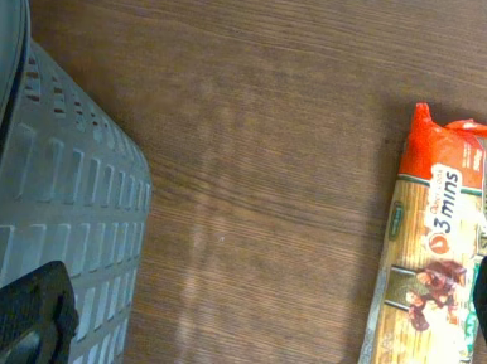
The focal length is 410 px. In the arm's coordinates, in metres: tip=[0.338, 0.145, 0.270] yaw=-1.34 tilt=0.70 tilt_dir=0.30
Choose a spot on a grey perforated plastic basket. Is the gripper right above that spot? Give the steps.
Grey perforated plastic basket: pixel (13, 185)
Spot straight below the gripper: (292, 250)
Gap right in the picture ≈ -0.098 m
Gap up in the picture ≈ 0.028 m
Picture right, in the arm's axes = (cos(yaw), sin(yaw)) = (cos(-1.34), sin(-1.34)) = (0.229, -0.973)
Picture up, in the arm's axes = (-sin(yaw), cos(yaw)) = (0.973, 0.229)
Move = gap right · picture right + gap up · picture up = -0.098 · (0.229, -0.973) + 0.028 · (0.973, 0.229) = (0.005, 0.102) m
New position = tip + move = (0.338, 0.145) + (0.005, 0.102) = (0.343, 0.247) m
Length of the move = √(0.005² + 0.102²) = 0.102 m
Lined up (within 0.02 m)? 0.102 ≥ 0.02, so no
